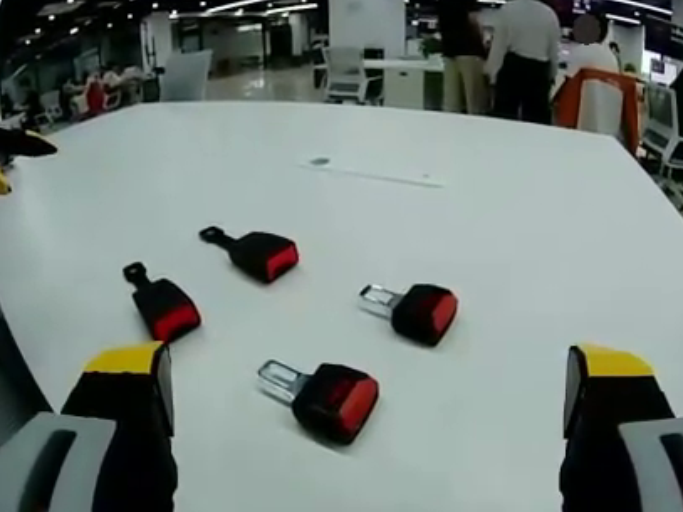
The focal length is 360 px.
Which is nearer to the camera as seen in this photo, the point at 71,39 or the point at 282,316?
the point at 282,316

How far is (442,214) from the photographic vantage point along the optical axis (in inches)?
20.25

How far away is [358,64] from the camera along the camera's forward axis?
2775 millimetres

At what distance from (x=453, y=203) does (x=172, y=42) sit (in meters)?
7.005

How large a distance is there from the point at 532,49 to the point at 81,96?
5.601 meters

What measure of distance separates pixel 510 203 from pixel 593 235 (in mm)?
151

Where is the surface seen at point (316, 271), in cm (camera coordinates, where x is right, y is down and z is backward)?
(-2.8, 1.7, -40.3)

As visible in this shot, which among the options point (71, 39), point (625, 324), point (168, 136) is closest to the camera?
point (625, 324)

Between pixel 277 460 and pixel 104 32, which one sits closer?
pixel 277 460

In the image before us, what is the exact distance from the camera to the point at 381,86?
2979mm

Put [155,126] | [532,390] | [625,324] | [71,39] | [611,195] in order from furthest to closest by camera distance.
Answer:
[71,39], [155,126], [611,195], [625,324], [532,390]

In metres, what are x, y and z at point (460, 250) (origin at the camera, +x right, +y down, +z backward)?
(0.148, -0.003, -0.427)

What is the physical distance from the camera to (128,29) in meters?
4.884

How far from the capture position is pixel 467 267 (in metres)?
0.397

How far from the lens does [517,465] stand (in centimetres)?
19.4

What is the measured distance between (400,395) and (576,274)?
0.893 ft

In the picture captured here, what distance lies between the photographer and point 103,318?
322mm

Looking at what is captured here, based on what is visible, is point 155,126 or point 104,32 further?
point 104,32

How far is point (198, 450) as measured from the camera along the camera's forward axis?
0.706 ft

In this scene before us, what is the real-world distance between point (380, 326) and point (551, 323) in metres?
0.172

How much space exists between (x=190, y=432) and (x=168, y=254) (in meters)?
0.272

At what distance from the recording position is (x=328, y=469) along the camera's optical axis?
21.0cm

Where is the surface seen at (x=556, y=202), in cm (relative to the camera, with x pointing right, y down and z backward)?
(37.2, -8.0, -53.2)
